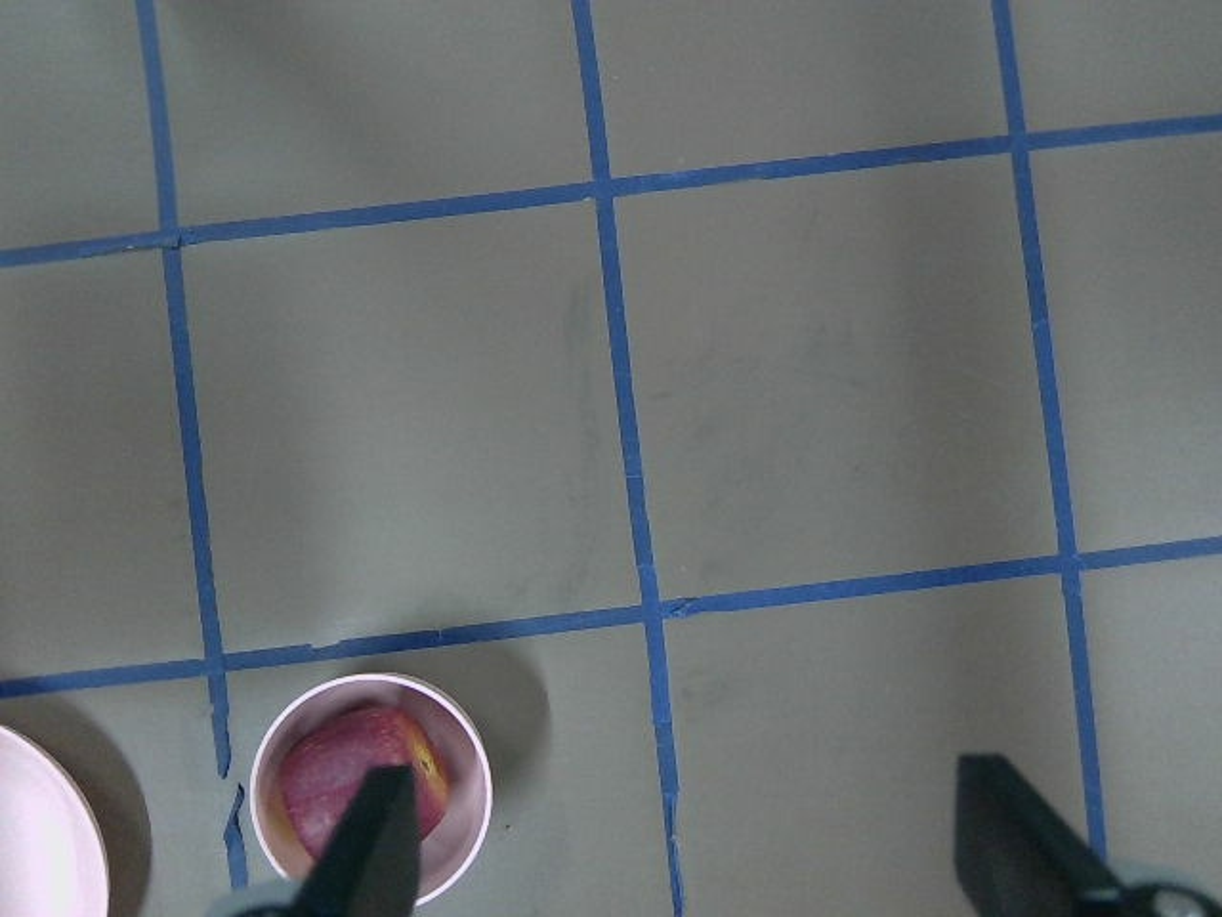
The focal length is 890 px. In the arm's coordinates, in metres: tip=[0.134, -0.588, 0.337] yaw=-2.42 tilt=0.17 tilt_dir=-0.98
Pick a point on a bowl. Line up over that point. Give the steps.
Bowl: pixel (470, 767)
Spot straight below the gripper: (630, 604)
Gap right in the image: about -0.089 m
Gap up in the image: about -0.086 m
Image right, in the arm's axes = (cos(yaw), sin(yaw)) = (cos(-2.42), sin(-2.42)) = (-0.751, -0.661)
Image up, in the arm's axes = (-sin(yaw), cos(yaw)) = (0.661, -0.751)
Move = gap right * image right + gap up * image up = -0.089 * (-0.751, -0.661) + (-0.086) * (0.661, -0.751) = (0.010, 0.123) m
Goal = tip + move = (0.134, -0.588) + (0.010, 0.123) = (0.144, -0.465) m
Length of the move = sqrt(0.010^2 + 0.123^2) = 0.123 m
Lined up to begin with (within 0.02 m)? 0.123 >= 0.02, so no
